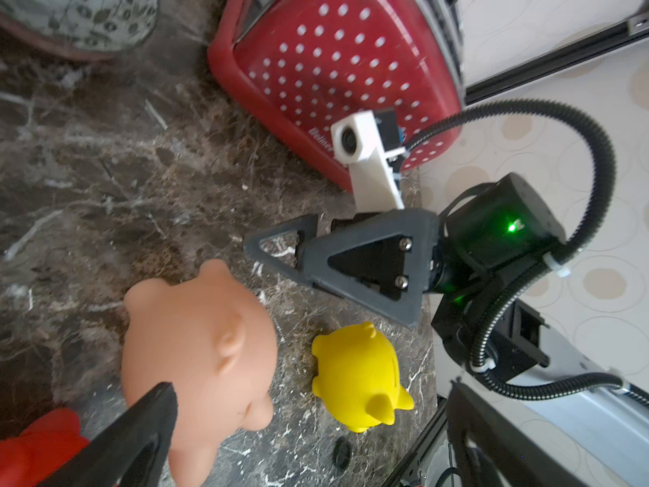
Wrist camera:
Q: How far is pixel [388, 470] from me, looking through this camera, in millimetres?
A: It's roughly 504 mm from the lens.
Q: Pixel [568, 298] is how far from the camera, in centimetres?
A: It's roughly 60.3 cm from the lens.
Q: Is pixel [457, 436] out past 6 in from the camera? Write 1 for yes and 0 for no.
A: 0
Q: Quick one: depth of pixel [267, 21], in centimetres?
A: It's about 23.1 cm away.
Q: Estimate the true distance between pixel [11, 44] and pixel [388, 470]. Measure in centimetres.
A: ~69.4 cm
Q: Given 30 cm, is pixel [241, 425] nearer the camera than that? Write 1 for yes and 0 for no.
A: 1
